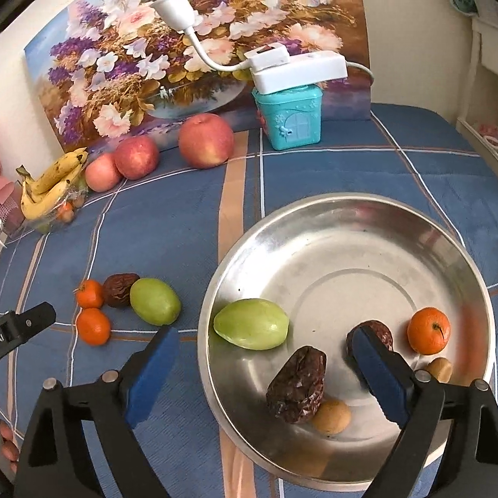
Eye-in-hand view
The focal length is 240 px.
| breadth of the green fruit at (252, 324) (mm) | 36 |
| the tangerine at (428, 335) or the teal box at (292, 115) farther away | teal box |
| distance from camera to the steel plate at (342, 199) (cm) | 19.2 |
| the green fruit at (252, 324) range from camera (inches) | 5.9 |
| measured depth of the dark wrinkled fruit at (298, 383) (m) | 0.131 |
